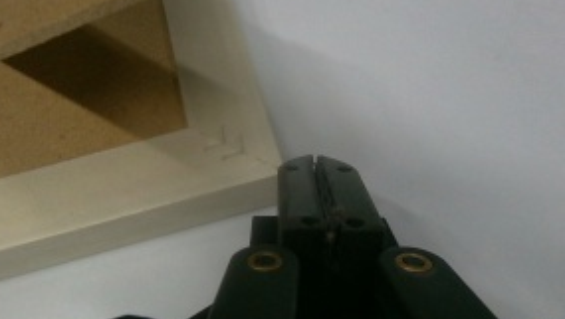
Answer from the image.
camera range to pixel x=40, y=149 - 138 millimeters
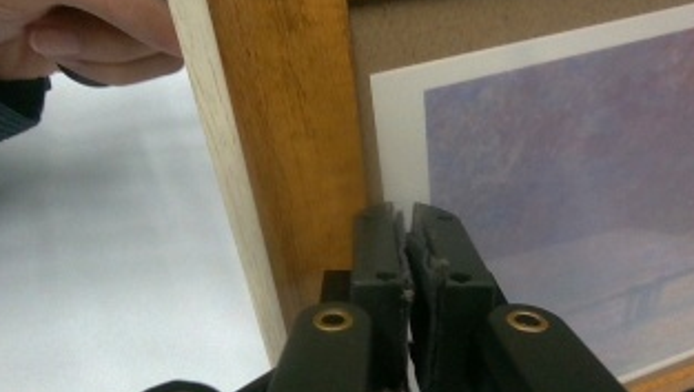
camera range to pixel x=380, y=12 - 80 millimeters
